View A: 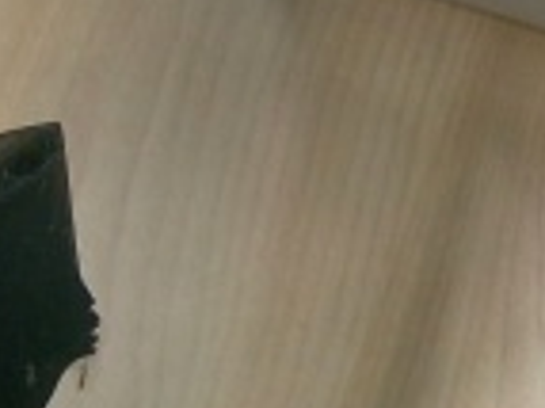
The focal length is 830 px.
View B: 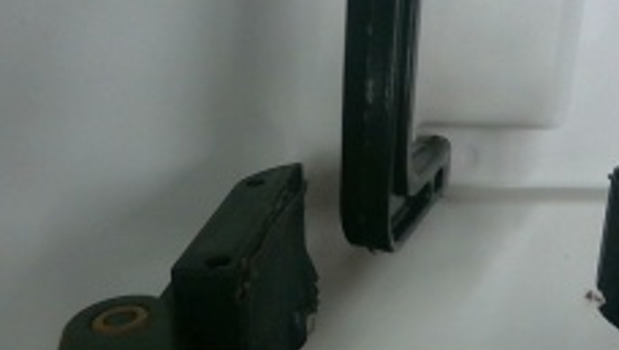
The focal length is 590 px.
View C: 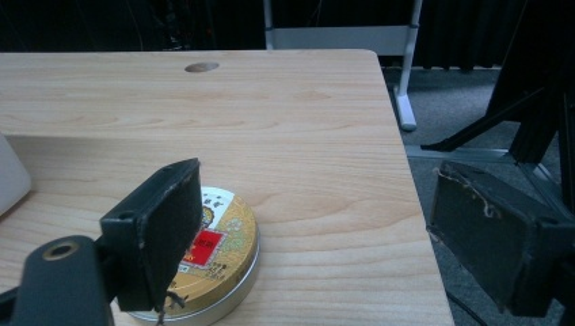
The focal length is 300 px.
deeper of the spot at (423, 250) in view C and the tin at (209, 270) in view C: the spot at (423, 250) in view C
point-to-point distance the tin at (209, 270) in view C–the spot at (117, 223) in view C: 0.071 m
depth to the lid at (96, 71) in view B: 0.110 m
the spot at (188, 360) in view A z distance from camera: 0.222 m
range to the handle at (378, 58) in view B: 0.066 m
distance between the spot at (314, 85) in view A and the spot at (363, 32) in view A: 0.020 m
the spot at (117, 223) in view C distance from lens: 0.061 m
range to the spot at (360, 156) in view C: 0.227 m
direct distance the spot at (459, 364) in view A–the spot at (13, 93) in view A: 0.142 m
